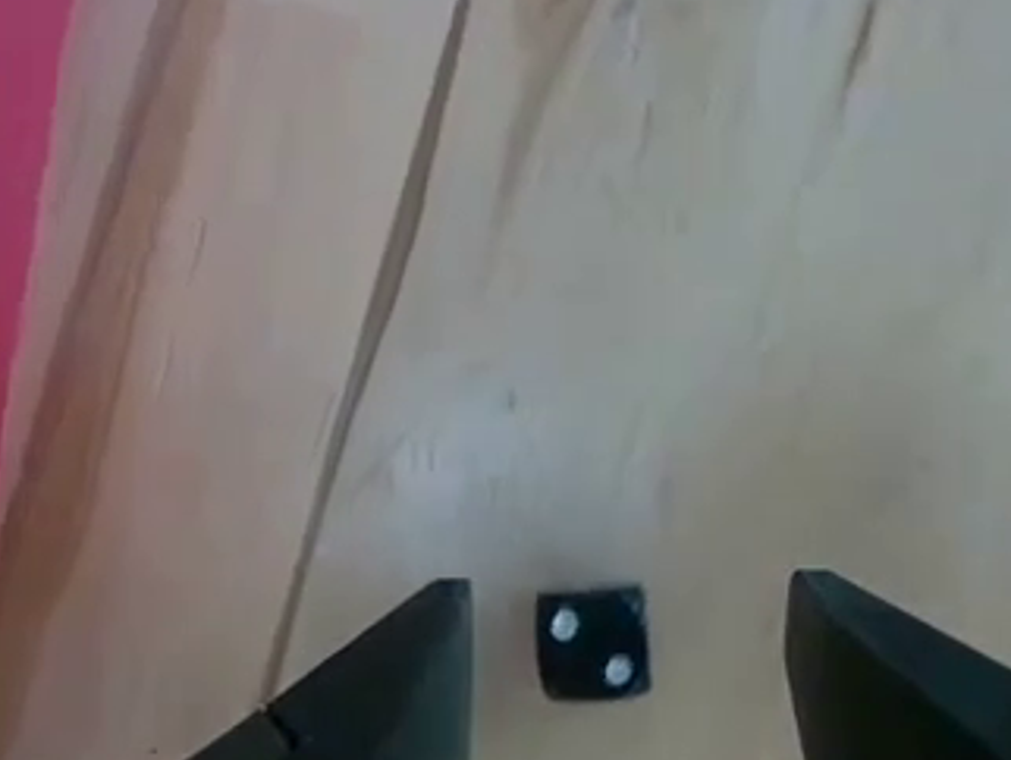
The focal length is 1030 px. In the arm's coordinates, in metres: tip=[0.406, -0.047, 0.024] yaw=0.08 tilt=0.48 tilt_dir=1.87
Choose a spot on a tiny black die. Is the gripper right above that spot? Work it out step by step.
Tiny black die: at (591, 645)
Spot straight below the gripper: (653, 628)
Gap right in the picture ≈ -0.007 m
Gap up in the picture ≈ -0.001 m
Picture right, in the arm's axes = (cos(yaw), sin(yaw)) = (cos(0.08), sin(0.08)) = (0.997, 0.080)
Picture up, in the arm's axes = (-sin(yaw), cos(yaw)) = (-0.080, 0.997)
Move = gap right * picture right + gap up * picture up = -0.007 * (0.997, 0.080) + (-0.001) * (-0.080, 0.997) = (-0.007, -0.002) m
Goal = tip + move = (0.406, -0.047) + (-0.007, -0.002) = (0.399, -0.049) m
Distance to move = sqrt((-0.007)^2 + (-0.002)^2) = 0.007 m
Lined up (within 0.02 m)? 0.007 < 0.02, so yes
